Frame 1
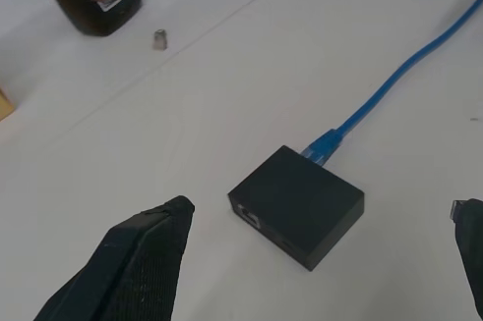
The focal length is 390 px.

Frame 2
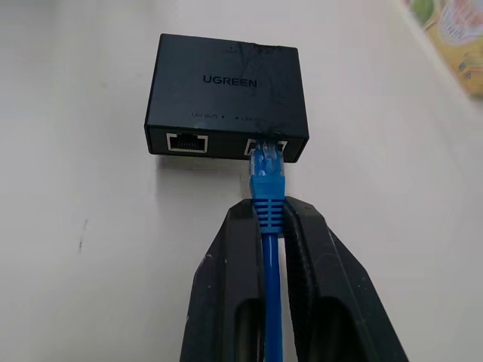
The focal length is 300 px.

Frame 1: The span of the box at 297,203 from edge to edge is 5.7cm.
